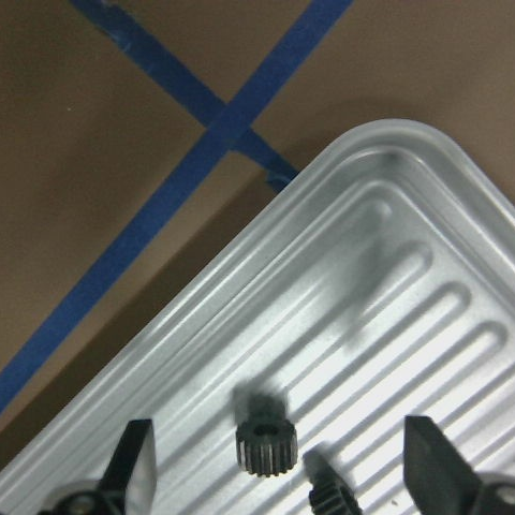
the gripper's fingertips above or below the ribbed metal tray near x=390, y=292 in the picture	below
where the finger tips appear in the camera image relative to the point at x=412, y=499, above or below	above
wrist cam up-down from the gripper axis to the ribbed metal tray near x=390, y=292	up 43 mm
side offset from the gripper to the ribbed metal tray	right 41 mm
